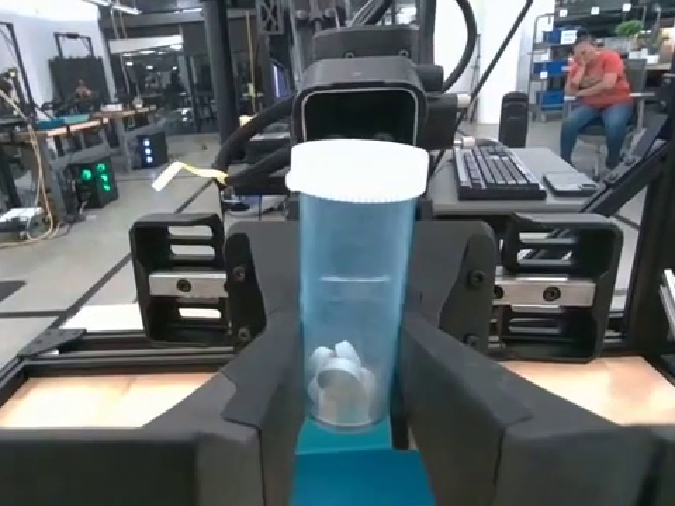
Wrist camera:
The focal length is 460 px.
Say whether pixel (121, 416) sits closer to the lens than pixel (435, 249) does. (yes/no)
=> No.
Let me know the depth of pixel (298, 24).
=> About 36 cm.
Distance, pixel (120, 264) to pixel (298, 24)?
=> About 312 cm.
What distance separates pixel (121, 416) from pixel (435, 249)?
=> About 44 cm.
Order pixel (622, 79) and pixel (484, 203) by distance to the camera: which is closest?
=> Pixel (484, 203).
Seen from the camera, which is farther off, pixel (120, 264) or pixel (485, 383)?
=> Pixel (120, 264).
